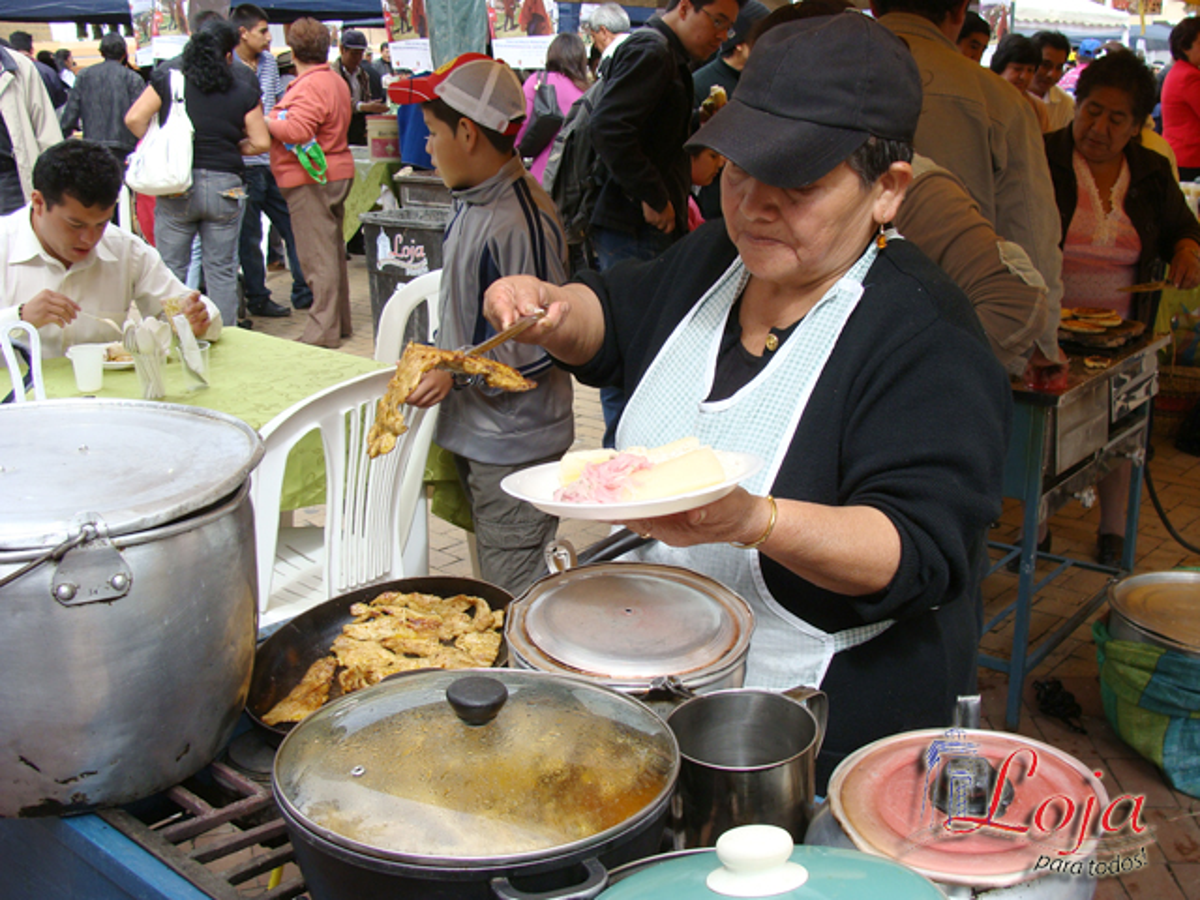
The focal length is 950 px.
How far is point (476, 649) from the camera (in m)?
1.684
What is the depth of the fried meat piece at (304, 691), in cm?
159.3
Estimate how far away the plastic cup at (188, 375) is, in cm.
307.3
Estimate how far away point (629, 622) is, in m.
1.330
